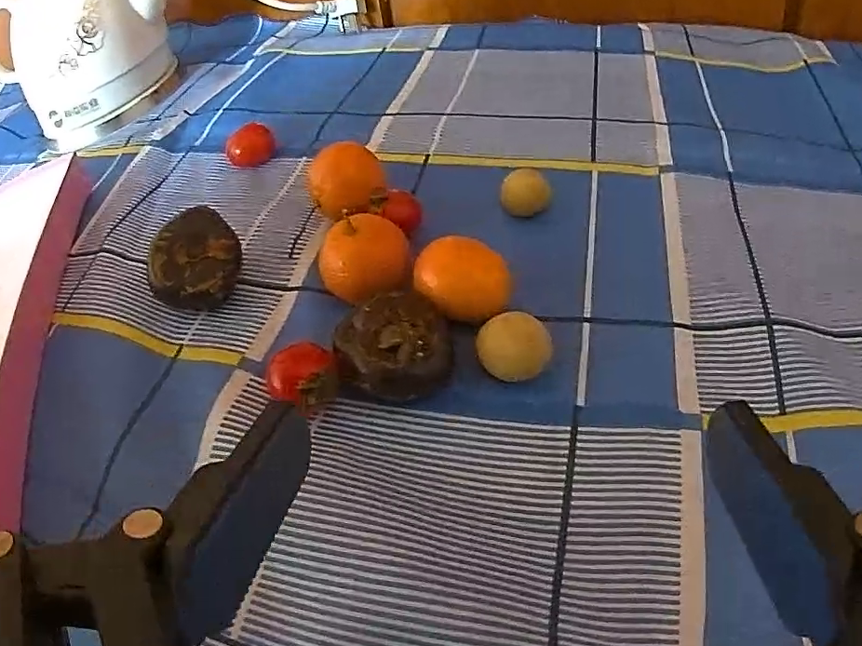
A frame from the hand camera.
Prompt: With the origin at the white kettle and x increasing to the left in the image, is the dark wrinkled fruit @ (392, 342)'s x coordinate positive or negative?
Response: negative

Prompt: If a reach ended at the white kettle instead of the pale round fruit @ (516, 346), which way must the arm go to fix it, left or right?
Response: right

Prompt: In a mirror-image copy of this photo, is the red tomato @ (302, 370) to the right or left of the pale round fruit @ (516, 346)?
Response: right

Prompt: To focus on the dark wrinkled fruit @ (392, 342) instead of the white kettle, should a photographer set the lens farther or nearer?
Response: nearer

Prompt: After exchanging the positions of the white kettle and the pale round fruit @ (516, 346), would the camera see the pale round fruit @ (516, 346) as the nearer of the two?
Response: no

